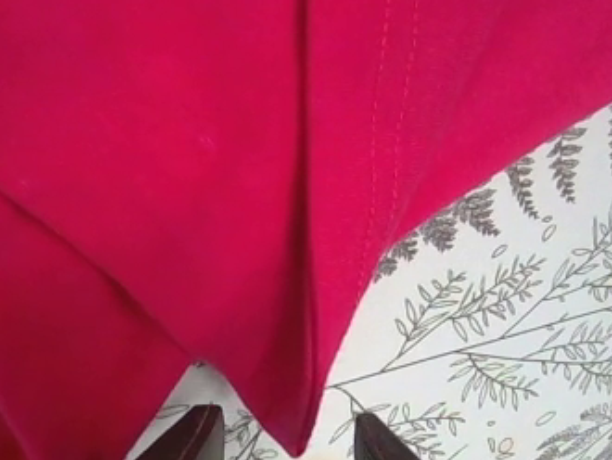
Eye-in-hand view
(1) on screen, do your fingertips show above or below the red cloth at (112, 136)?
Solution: below
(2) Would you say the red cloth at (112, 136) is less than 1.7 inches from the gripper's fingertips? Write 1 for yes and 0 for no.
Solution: 0
